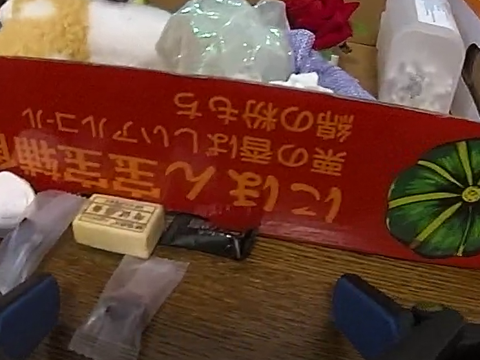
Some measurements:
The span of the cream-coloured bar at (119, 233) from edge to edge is 22 mm.
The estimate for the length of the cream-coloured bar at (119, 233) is 34 mm.
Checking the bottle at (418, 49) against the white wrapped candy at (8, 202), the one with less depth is the white wrapped candy.
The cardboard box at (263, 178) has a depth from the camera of 170 mm.
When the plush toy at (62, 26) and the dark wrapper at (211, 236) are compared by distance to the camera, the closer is the dark wrapper.
